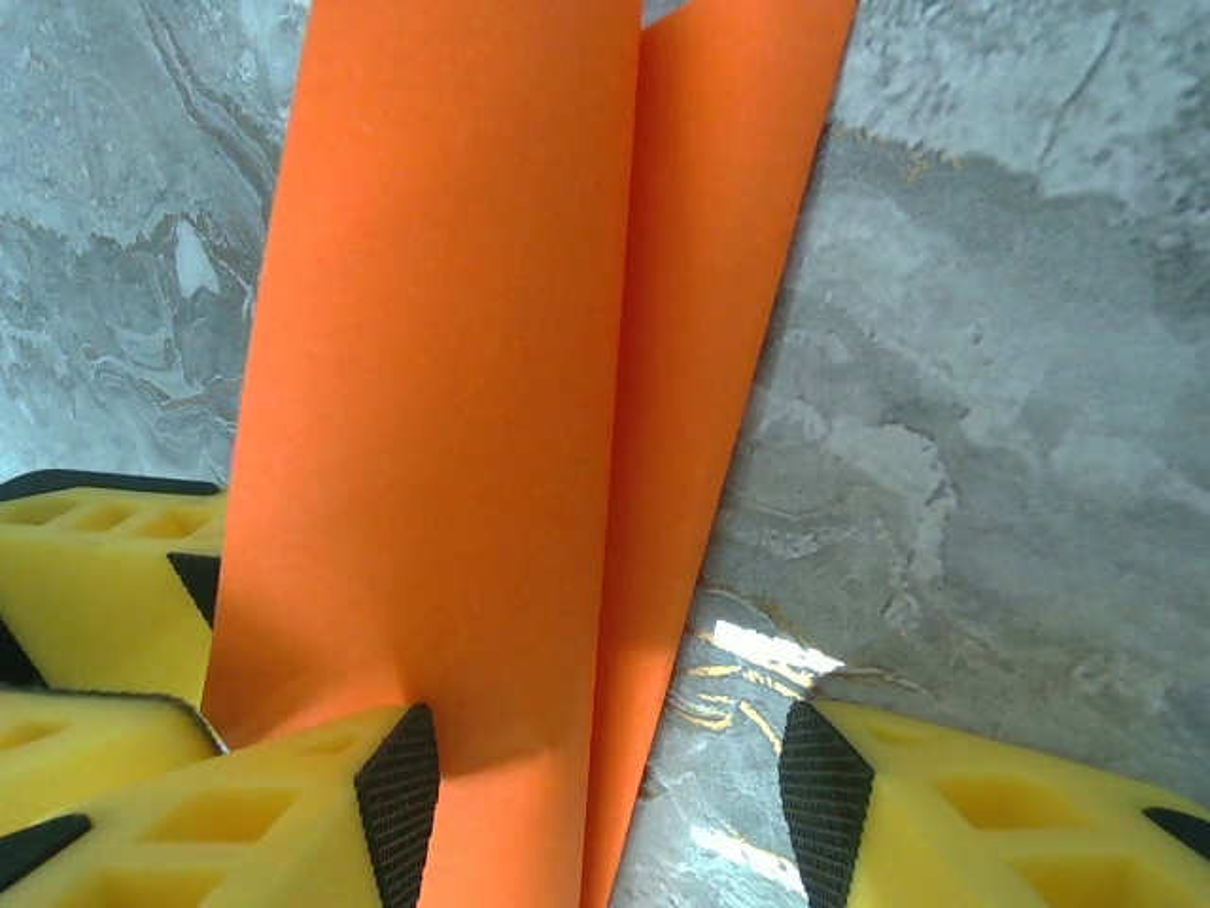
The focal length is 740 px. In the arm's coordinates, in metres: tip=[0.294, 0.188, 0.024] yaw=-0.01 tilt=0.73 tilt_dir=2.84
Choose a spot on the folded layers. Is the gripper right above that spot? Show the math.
Folded layers: pixel (456, 379)
Where the gripper would land: (675, 690)
Error right in the image ≈ -0.010 m
Error up in the image ≈ 0.046 m
Image right, in the arm's axes = (cos(yaw), sin(yaw)) = (cos(-0.01), sin(-0.01)) = (1.000, -0.010)
Image up, in the arm's axes = (-sin(yaw), cos(yaw)) = (0.010, 1.000)
Move = error right · image right + error up · image up = -0.010 · (1.000, -0.010) + 0.046 · (0.010, 1.000) = (-0.010, 0.046) m
Goal = tip + move = (0.294, 0.188) + (-0.010, 0.046) = (0.284, 0.234) m
Distance to move = √((-0.010)² + 0.046²) = 0.047 m
Lined up (within 0.02 m)? 0.047 ≥ 0.02, so no
